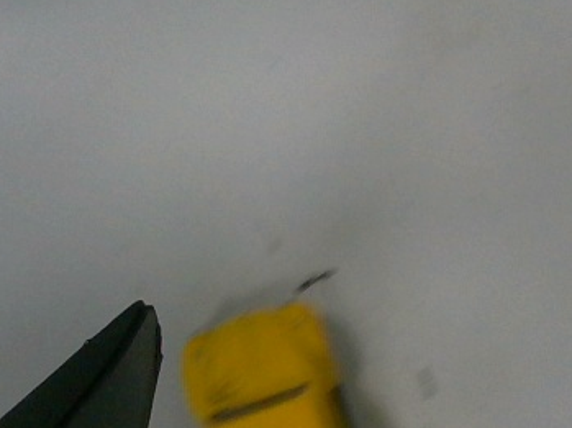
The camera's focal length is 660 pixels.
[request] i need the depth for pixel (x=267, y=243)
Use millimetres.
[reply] 305 millimetres
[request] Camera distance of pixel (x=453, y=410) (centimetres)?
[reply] 24.8 centimetres
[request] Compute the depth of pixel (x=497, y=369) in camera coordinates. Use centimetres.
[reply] 25.5 centimetres
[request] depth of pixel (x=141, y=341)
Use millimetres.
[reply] 97 millimetres
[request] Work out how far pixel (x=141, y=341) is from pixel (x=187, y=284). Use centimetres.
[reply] 20.2 centimetres
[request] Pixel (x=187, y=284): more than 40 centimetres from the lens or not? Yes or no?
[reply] no
